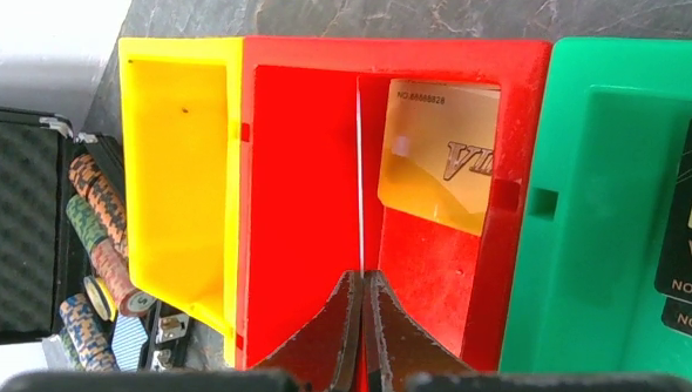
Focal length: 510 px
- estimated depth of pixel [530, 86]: 4.4 inches.
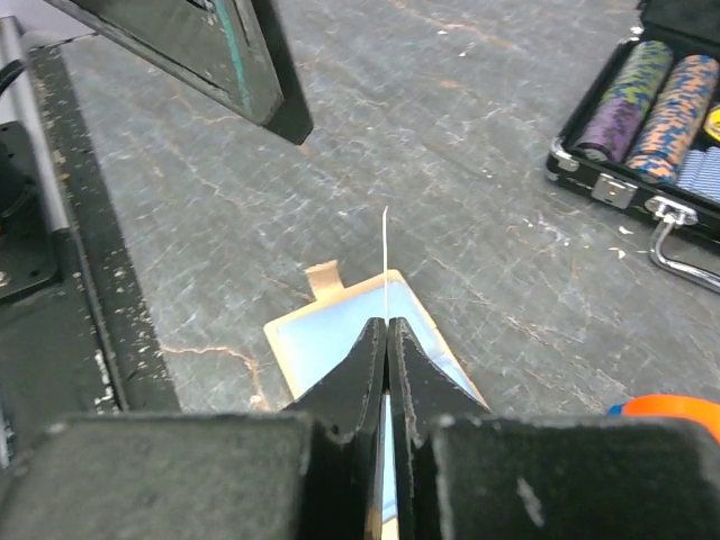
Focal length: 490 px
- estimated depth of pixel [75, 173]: 17.2 inches.
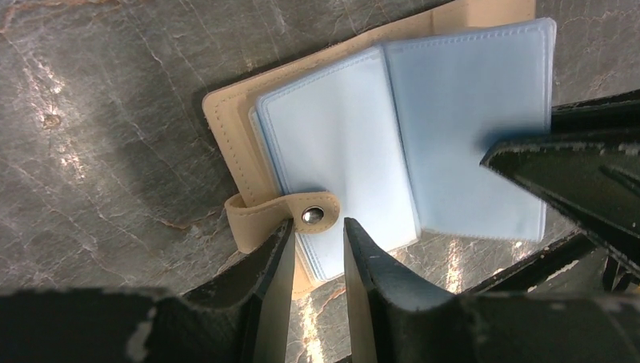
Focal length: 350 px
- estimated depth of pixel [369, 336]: 2.6 inches.
